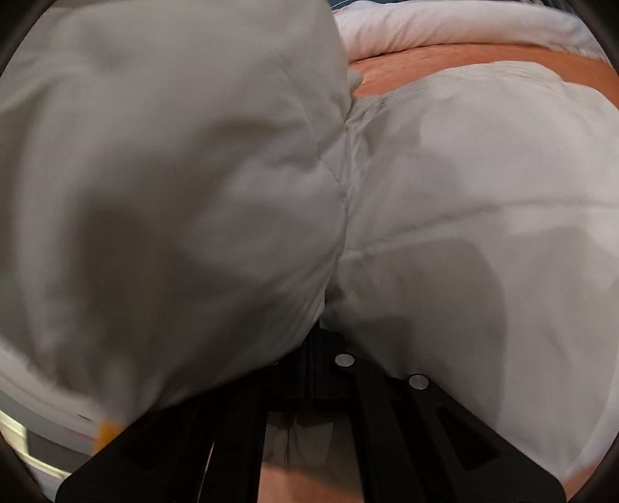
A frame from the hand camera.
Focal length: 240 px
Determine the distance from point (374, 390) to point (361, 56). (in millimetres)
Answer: 924 mm
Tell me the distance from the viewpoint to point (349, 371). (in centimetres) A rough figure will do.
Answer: 7 cm
